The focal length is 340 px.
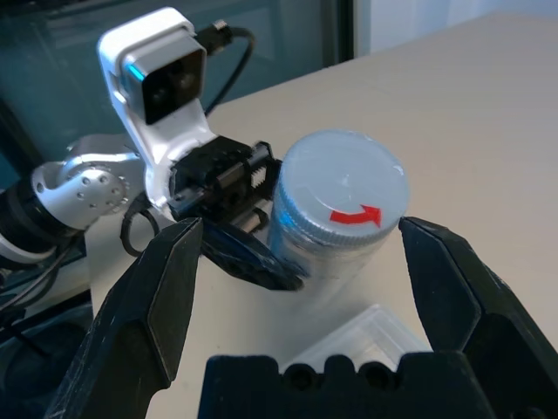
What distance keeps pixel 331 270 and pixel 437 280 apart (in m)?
0.07

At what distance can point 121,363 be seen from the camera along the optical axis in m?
0.07

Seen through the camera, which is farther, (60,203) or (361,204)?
(60,203)

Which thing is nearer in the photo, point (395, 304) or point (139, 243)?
point (395, 304)

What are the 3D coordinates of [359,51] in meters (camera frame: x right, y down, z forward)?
(0.424, -0.781, 1.681)

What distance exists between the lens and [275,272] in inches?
6.99

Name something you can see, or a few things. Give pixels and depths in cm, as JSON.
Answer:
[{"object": "cap", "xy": [344, 191], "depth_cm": 14.6}]

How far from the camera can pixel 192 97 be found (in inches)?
8.40

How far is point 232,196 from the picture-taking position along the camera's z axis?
0.22m

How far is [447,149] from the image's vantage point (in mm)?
524

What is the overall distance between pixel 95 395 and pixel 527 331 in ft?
0.29

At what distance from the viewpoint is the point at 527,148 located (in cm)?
49.2

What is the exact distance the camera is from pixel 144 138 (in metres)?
0.22

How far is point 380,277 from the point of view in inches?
14.18

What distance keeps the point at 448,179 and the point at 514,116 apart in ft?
0.73

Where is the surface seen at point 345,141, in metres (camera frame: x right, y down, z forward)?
(0.034, -0.032, 0.161)

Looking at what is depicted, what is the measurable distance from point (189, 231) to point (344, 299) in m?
0.27

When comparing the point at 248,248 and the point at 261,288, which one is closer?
the point at 248,248
